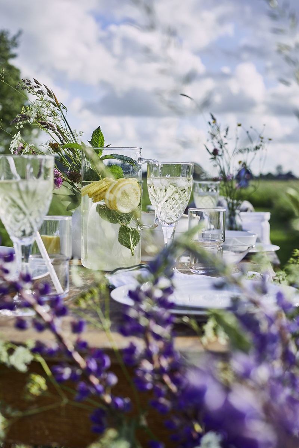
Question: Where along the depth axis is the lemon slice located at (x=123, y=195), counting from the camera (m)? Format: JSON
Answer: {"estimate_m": 1.23}

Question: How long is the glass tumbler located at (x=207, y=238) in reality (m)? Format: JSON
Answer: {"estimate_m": 0.12}

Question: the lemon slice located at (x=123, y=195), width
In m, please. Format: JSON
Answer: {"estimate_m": 0.06}

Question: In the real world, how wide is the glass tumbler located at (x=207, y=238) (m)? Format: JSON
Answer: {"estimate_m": 0.06}

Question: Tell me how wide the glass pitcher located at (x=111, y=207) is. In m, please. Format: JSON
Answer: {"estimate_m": 0.13}

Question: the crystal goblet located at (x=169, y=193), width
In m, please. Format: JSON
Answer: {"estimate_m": 0.07}

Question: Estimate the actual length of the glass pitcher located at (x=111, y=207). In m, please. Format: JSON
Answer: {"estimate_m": 0.22}

